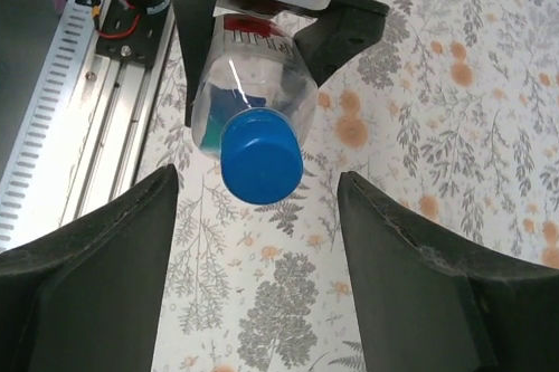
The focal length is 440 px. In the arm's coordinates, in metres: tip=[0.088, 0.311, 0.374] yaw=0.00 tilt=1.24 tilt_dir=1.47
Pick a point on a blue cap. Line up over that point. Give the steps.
Blue cap: pixel (261, 154)
Where the gripper would land: (250, 185)
Error right in the picture ≈ 0.002 m
Error up in the picture ≈ 0.010 m
Picture right, in the arm's axes = (cos(yaw), sin(yaw)) = (cos(0.00), sin(0.00)) = (1.000, 0.000)
Picture up, in the arm's axes = (-sin(yaw), cos(yaw)) = (0.000, 1.000)
Move = error right · picture right + error up · picture up = 0.002 · (1.000, 0.000) + 0.010 · (0.000, 1.000) = (0.002, 0.010) m
New position = tip + move = (0.088, 0.311) + (0.002, 0.010) = (0.090, 0.321) m
Length of the move = √(0.002² + 0.010²) = 0.010 m
Lined up to begin with (within 0.02 m)? 0.010 < 0.02, so yes
